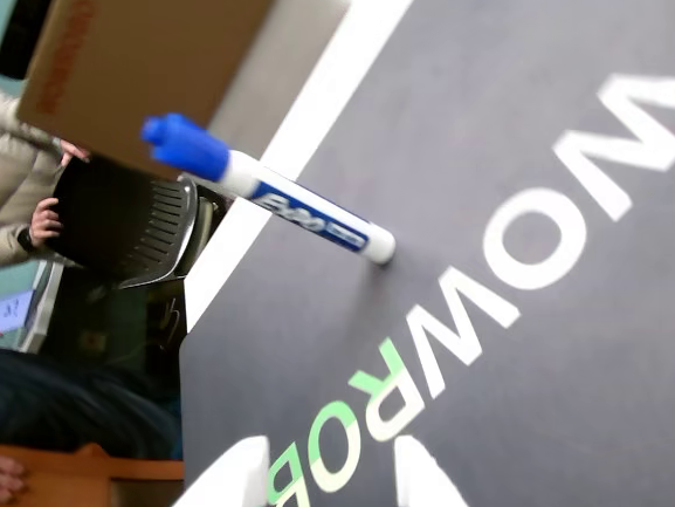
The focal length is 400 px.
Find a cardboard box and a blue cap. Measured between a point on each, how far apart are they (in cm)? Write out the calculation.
Cardboard box: at (130, 50), depth ≈ 55.9 cm
Blue cap: at (181, 144), depth ≈ 14.4 cm
Offset across the image ≈ 36.8 cm
Depth offset = 55.9 − 14.4 = 41.5 cm
Distance = √(offset across the image² + depth offset²) = √(36.8² + 41.5²) = 55.5 cm
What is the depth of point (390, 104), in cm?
25.8
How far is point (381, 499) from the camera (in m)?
0.17
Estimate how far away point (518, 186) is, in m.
0.17
